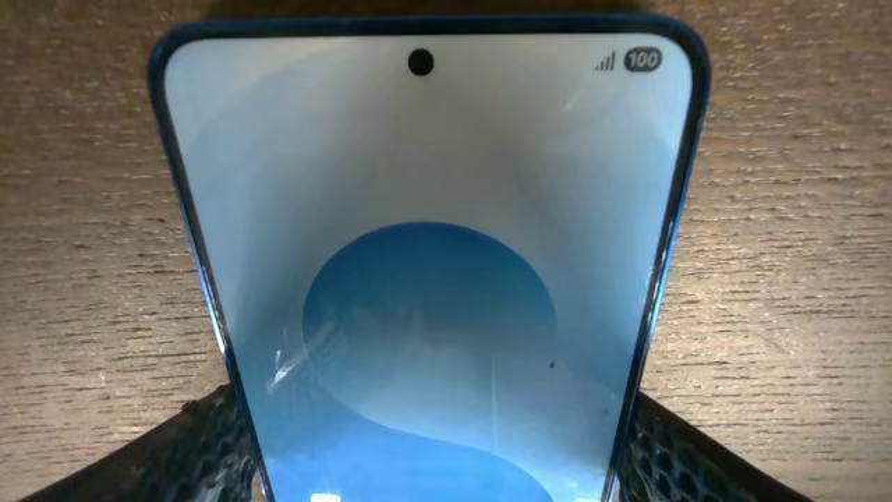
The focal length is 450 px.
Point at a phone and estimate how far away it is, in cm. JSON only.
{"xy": [432, 165], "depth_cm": 6.5}
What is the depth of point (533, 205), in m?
0.07
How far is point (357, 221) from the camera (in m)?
0.07
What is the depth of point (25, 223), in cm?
8.1
